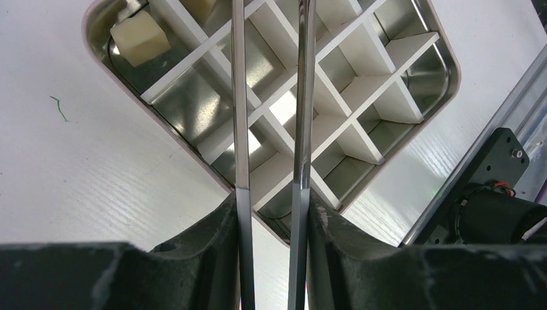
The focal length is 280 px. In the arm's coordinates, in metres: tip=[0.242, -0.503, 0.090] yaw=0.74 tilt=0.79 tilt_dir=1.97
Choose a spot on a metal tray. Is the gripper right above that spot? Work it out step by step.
Metal tray: at (386, 72)
Going straight down, the gripper lands at: (245, 167)
Gap right in the image ≈ 0.092 m
Gap up in the image ≈ 0.069 m
Image right, in the arm's axes = (cos(yaw), sin(yaw)) = (cos(0.74), sin(0.74)) = (0.738, 0.674)
Image up, in the arm's axes = (-sin(yaw), cos(yaw)) = (-0.674, 0.738)
Move = gap right × image right + gap up × image up = 0.092 × (0.738, 0.674) + 0.069 × (-0.674, 0.738) = (0.021, 0.113) m
Target = tip + move = (0.242, -0.503) + (0.021, 0.113) = (0.263, -0.390) m
Length of the move = √(0.021² + 0.113²) = 0.115 m
Lined up (within 0.02 m)? 0.115 ≥ 0.02, so no
